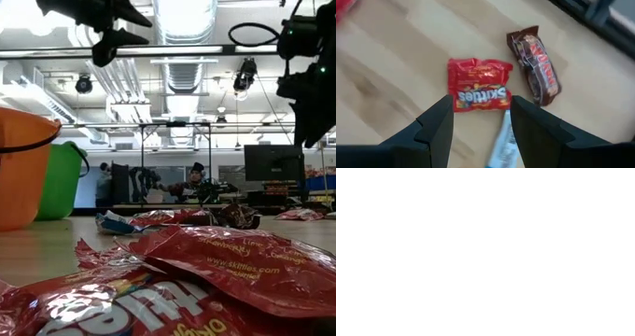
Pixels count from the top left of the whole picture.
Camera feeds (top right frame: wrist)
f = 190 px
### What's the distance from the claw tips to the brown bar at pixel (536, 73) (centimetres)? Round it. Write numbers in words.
fourteen centimetres

